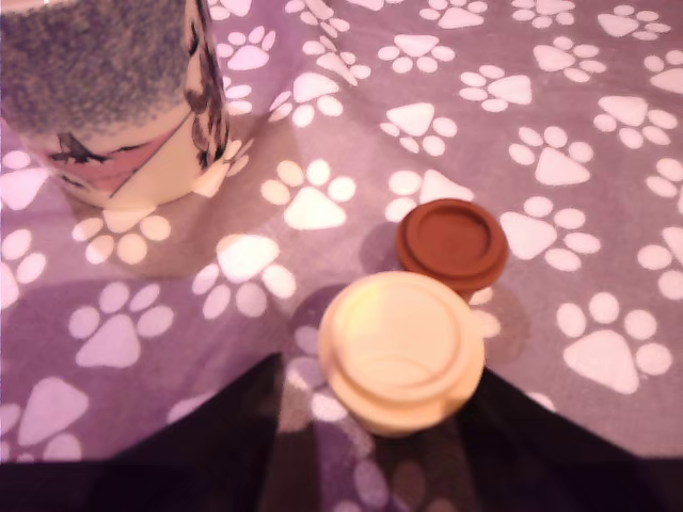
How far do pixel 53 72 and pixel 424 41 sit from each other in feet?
0.550

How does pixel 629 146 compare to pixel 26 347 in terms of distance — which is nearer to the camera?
pixel 26 347

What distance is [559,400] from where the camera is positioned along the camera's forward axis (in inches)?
5.34

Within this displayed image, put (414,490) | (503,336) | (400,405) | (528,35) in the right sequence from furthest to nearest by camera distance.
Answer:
(528,35), (503,336), (414,490), (400,405)

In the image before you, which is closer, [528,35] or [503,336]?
[503,336]

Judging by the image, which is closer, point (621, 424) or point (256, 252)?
point (621, 424)

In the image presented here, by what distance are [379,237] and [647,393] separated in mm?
92

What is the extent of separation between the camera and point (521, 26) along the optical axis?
9.41 inches

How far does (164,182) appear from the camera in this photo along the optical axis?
17.4cm

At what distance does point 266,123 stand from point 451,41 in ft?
0.345

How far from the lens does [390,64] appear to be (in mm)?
226

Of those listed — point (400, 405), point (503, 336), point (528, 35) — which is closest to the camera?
point (400, 405)

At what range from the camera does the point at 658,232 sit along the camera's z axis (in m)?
0.167

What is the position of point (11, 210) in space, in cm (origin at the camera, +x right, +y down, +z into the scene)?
(-12.4, -1.9, 18.1)

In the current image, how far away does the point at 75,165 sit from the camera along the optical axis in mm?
159

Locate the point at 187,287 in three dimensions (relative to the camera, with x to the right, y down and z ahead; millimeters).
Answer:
(-52, 9, 158)

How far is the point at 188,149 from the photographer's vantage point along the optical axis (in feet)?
0.561

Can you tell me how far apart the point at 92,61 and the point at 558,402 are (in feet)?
0.516

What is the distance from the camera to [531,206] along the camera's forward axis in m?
0.175

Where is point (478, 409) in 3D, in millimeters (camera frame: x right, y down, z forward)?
(28, 32, 103)

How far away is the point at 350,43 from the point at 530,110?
92 millimetres

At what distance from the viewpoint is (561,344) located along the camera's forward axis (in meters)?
0.145
